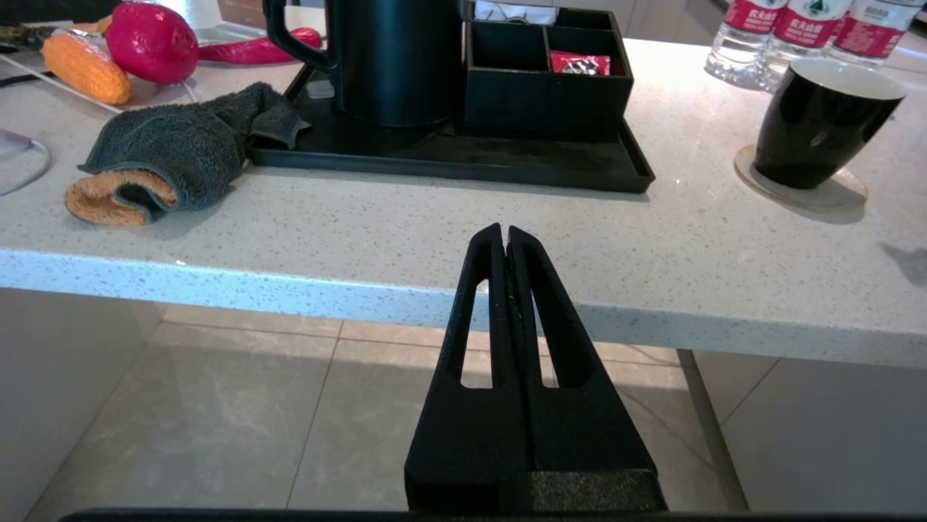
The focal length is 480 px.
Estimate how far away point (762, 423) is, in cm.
102.4
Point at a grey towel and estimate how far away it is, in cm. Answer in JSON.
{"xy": [182, 142], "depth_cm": 32.2}
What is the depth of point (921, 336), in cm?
32.4
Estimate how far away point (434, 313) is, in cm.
32.1
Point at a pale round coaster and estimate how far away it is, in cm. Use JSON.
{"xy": [841, 194], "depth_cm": 44.8}
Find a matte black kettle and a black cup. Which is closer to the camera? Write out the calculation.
Matte black kettle: at (391, 60), depth ≈ 42.6 cm
Black cup: at (835, 102), depth ≈ 38.5 cm
Compare the depths: 38.5 < 42.6
Closer: black cup
